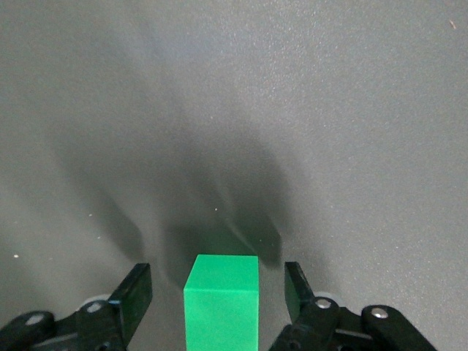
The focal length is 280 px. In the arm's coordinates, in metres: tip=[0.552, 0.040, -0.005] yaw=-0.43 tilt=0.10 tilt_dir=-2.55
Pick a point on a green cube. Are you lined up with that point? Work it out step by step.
Green cube: at (221, 287)
Going straight down, the gripper lands at: (218, 285)
Gap right in the image ≈ 0.006 m
Gap up in the image ≈ 0.020 m
Image right, in the arm's axes = (cos(yaw), sin(yaw)) = (cos(-0.43), sin(-0.43)) = (0.909, -0.417)
Image up, in the arm's axes = (-sin(yaw), cos(yaw)) = (0.417, 0.909)
Move = gap right × image right + gap up × image up = 0.006 × (0.909, -0.417) + 0.020 × (0.417, 0.909) = (0.014, 0.016) m
Target = tip + move = (0.552, 0.040) + (0.014, 0.016) = (0.566, 0.056) m
Length of the move = √(0.014² + 0.016²) = 0.021 m
Lined up (within 0.02 m)? 0.021 ≥ 0.02, so no
